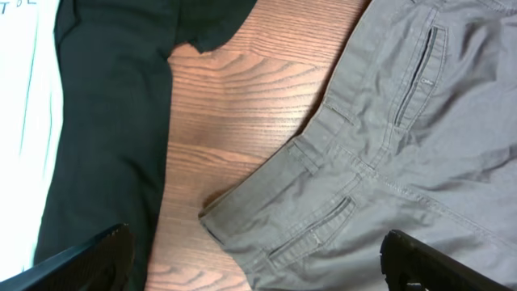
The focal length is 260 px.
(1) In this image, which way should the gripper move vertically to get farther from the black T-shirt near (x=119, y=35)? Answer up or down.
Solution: Down.
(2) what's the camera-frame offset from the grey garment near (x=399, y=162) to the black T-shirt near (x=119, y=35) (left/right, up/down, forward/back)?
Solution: Left by 13.2 inches, up by 5.7 inches and back by 2.0 inches.
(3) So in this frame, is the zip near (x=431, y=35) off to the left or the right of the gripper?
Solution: Right.
